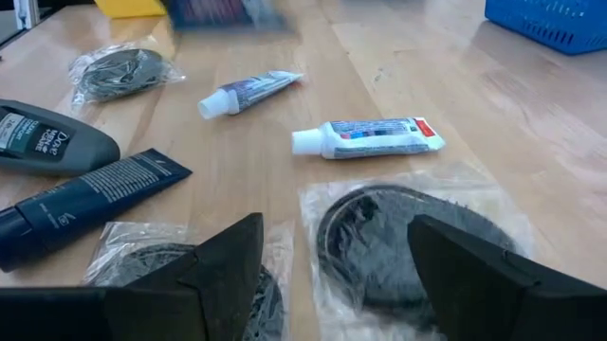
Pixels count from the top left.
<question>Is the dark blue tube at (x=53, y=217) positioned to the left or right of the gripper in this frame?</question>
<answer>left</answer>
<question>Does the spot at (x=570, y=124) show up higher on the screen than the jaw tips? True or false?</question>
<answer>true</answer>
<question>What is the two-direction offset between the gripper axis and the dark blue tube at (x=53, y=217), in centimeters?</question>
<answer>left 14.0 centimeters, down 2.0 centimeters</answer>
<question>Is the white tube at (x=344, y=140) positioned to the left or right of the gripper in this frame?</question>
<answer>right</answer>
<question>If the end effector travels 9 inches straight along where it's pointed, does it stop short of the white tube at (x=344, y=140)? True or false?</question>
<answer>false</answer>
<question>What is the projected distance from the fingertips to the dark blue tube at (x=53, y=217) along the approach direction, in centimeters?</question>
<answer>about 4.3 centimeters</answer>
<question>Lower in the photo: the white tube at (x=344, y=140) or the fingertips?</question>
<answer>the fingertips</answer>
